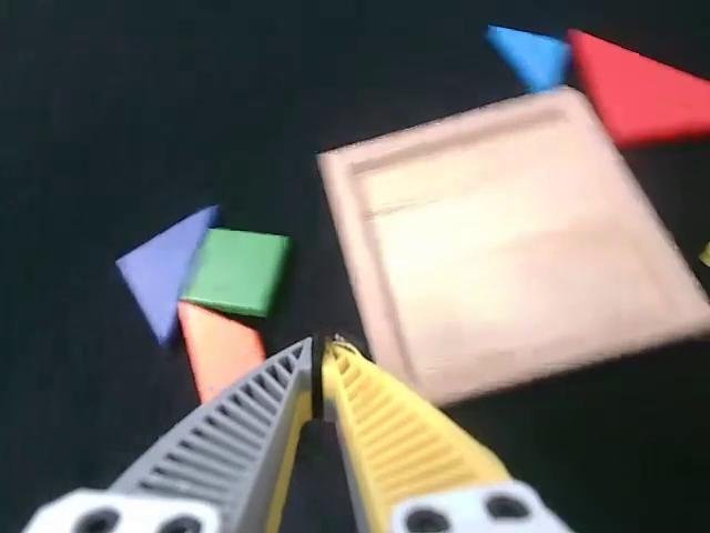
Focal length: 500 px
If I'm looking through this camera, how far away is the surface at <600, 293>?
around 18.9 cm
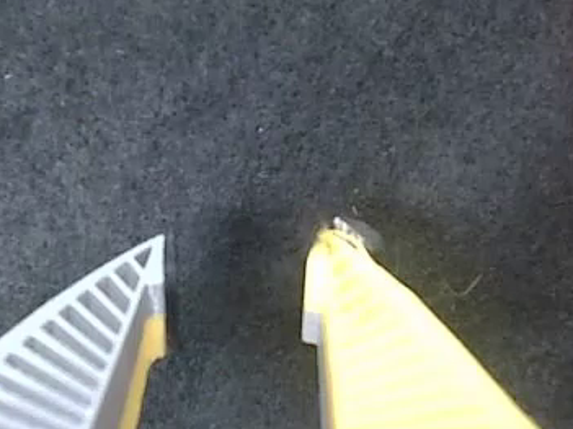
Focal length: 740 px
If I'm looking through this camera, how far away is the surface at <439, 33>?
around 12.8 cm
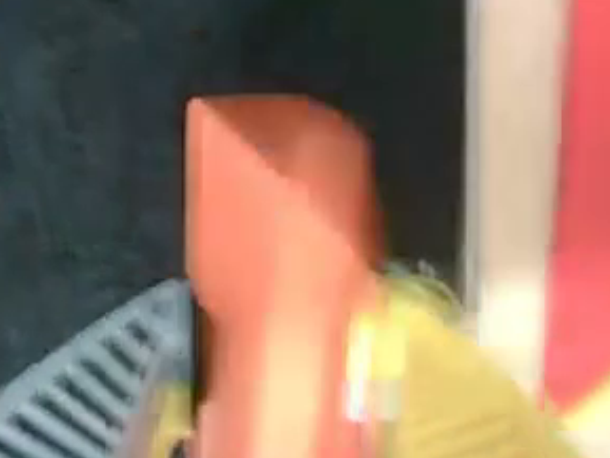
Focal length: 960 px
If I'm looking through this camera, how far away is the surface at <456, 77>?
around 11.8 cm
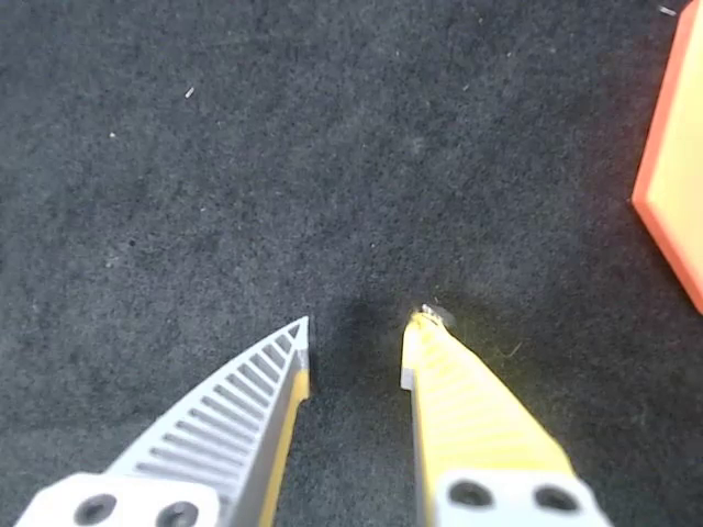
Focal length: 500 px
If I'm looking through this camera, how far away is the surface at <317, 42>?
around 12.8 cm
